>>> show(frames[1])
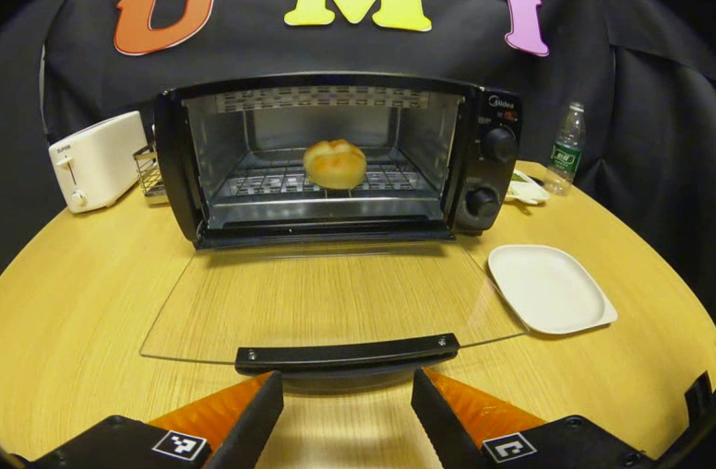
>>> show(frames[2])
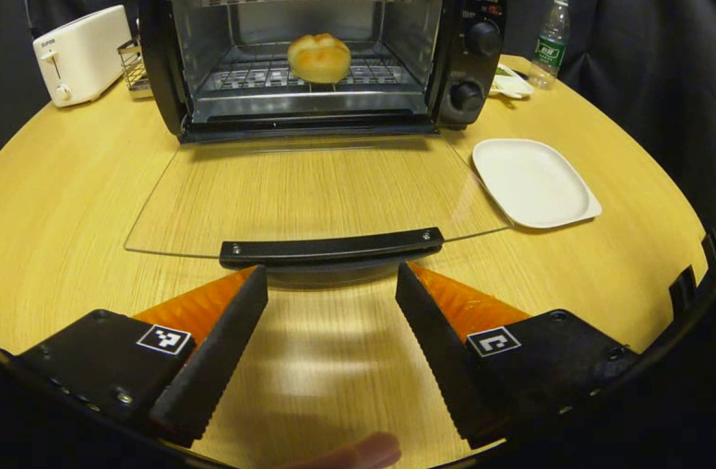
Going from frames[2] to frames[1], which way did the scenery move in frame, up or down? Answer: down
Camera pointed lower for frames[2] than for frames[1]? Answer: yes
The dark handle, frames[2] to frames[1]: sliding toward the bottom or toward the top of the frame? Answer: toward the bottom
